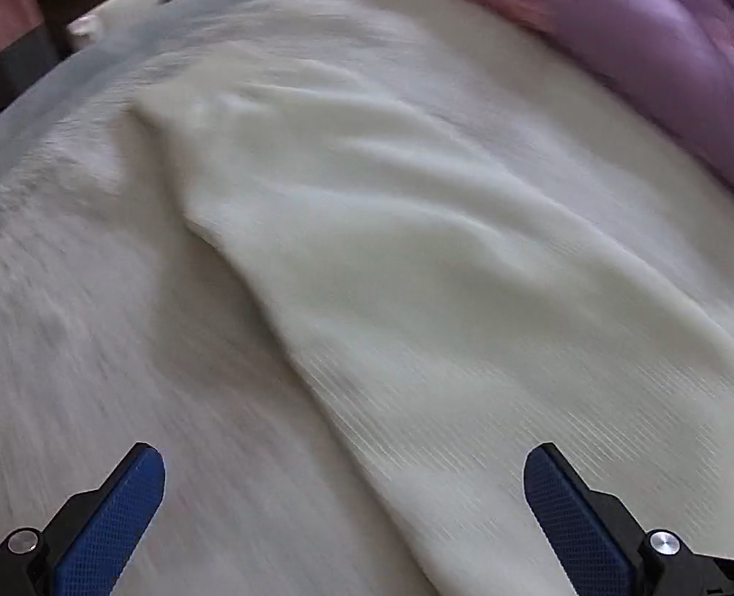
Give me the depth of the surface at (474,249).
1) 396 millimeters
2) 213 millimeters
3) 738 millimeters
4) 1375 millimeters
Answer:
2) 213 millimeters
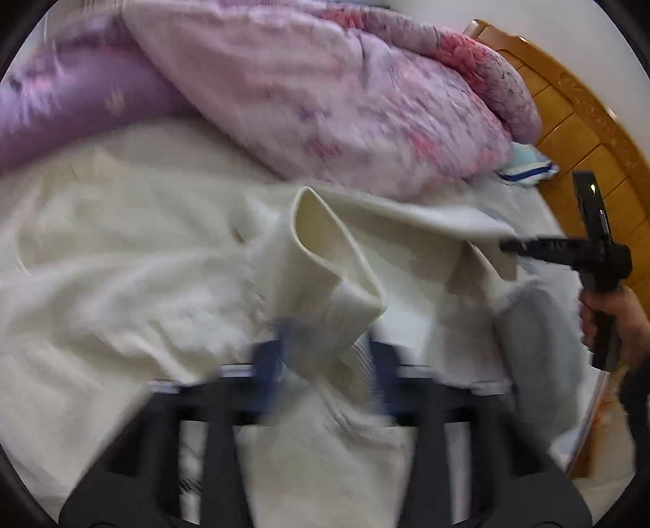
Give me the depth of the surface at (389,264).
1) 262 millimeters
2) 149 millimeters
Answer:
1) 262 millimeters
